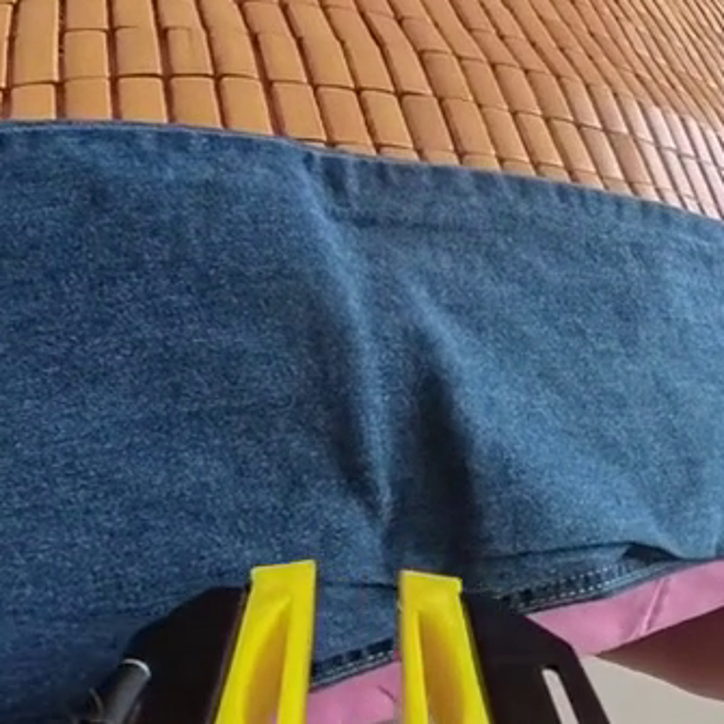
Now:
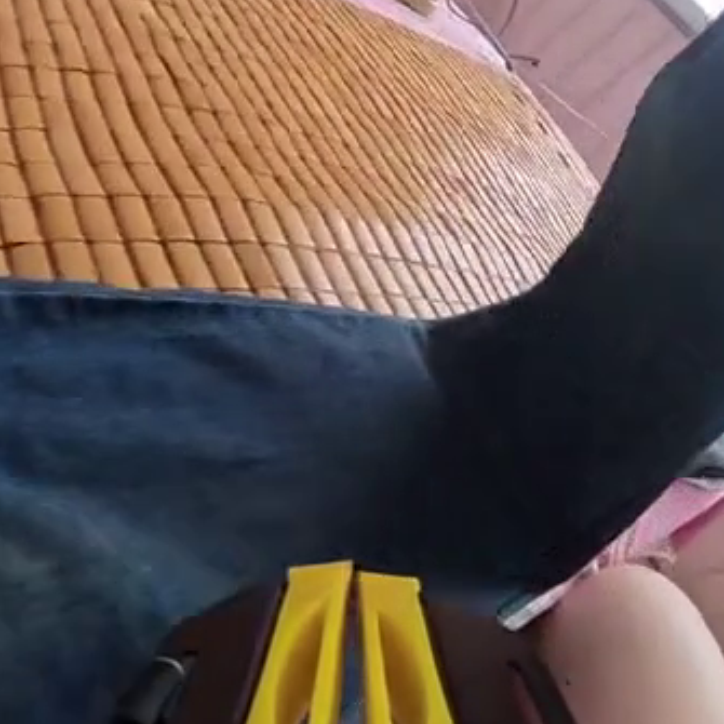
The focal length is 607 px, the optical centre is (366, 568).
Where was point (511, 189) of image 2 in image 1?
out of view
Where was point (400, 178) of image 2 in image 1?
out of view
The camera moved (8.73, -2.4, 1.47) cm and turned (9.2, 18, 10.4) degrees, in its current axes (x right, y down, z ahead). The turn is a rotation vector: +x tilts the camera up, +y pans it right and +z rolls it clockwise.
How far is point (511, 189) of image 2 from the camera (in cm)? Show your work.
Match in image 1: out of view, so can't triangulate
Depth ≈ 73.3 cm
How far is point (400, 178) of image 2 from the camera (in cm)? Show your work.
Match in image 1: out of view, so can't triangulate
Depth ≈ 56.2 cm
